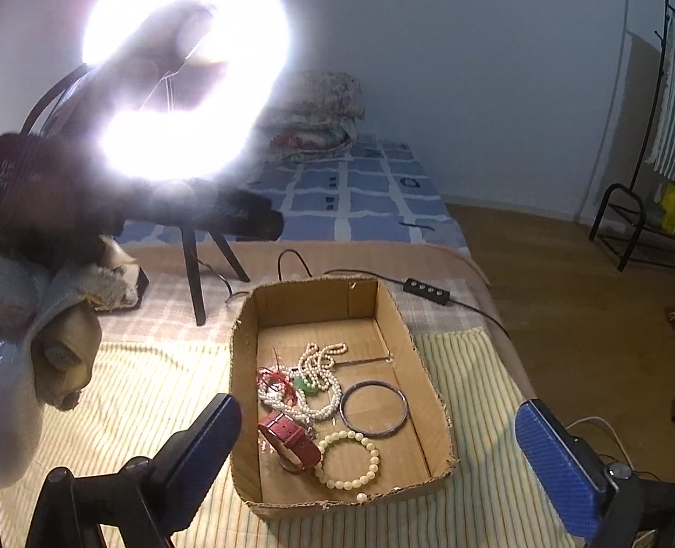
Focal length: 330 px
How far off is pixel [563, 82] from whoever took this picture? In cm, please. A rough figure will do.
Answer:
Approx. 124 cm
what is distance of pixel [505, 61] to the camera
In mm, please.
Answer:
Approx. 1244 mm
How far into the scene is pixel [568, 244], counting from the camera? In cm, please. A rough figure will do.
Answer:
Approx. 140 cm
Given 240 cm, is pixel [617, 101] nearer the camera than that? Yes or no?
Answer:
Yes
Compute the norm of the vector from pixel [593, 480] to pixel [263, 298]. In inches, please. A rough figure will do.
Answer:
Approx. 15 in
